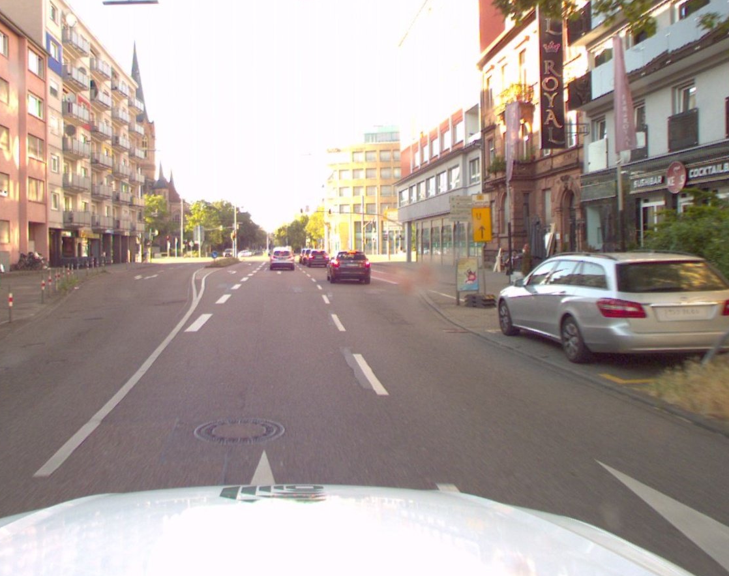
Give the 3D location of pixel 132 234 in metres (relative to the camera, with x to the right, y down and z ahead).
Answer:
(-26.78, -5.95, 68.56)

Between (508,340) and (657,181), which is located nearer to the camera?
(508,340)

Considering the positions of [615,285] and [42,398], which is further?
[615,285]

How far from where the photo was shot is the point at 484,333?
12.4m

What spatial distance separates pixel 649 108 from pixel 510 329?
15.8m

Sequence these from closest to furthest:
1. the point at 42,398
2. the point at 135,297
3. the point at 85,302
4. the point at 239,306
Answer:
the point at 42,398 < the point at 239,306 < the point at 85,302 < the point at 135,297

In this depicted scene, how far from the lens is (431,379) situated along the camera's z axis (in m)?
7.89

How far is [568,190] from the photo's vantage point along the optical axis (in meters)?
30.4

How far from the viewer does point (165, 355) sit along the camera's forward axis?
911 centimetres

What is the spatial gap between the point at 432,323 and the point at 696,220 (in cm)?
701

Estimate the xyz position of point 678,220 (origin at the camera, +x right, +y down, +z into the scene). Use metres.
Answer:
(7.34, -1.65, 16.59)

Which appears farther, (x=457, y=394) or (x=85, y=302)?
(x=85, y=302)

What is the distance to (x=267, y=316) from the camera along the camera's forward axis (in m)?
13.9

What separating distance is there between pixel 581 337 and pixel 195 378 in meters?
5.13

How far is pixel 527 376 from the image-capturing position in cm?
827

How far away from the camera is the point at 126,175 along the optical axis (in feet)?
205

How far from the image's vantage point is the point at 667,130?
76.0 feet

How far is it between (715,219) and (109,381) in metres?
14.1

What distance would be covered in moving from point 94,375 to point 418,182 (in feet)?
171

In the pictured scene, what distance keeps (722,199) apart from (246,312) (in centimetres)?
1019

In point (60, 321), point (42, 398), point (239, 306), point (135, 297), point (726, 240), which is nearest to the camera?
point (42, 398)

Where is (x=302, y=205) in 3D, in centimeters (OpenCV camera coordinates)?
(-767, -957, 7311)

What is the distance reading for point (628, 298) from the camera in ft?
27.6
